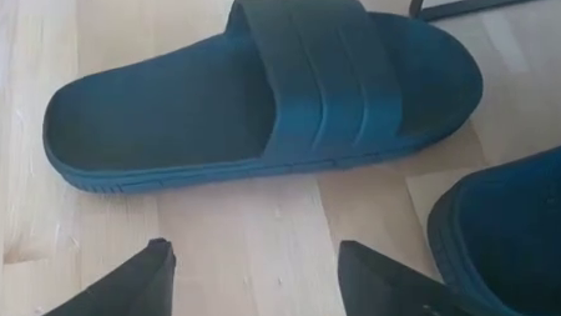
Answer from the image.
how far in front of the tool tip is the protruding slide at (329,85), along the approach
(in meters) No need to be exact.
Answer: 0.10 meters
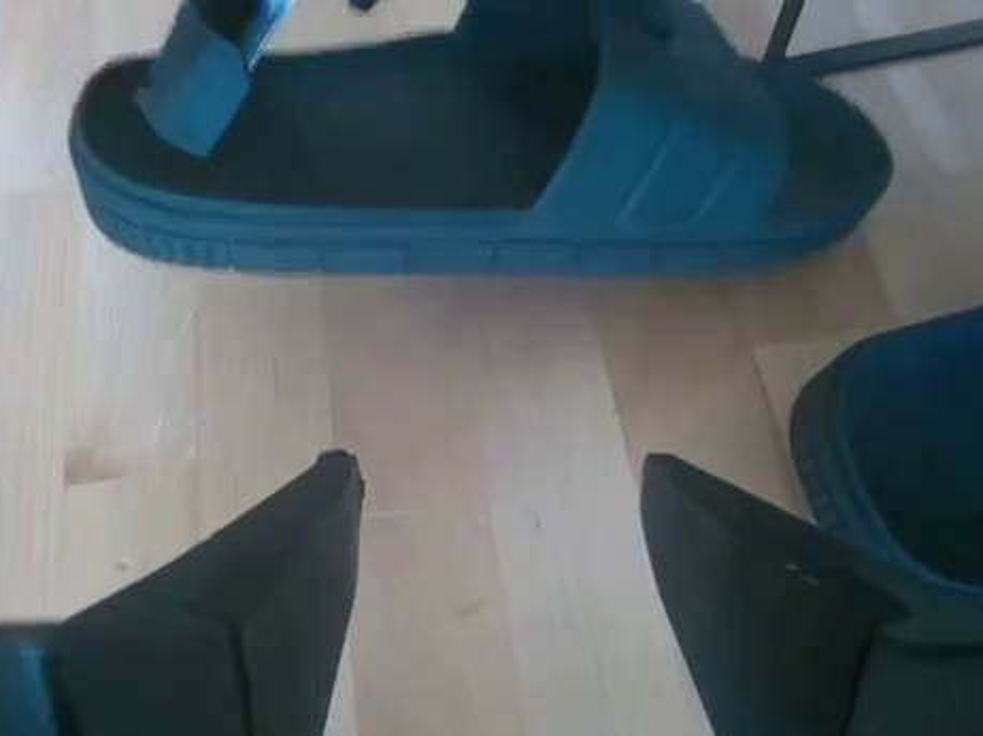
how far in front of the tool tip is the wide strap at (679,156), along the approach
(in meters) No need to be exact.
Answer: 0.09 meters
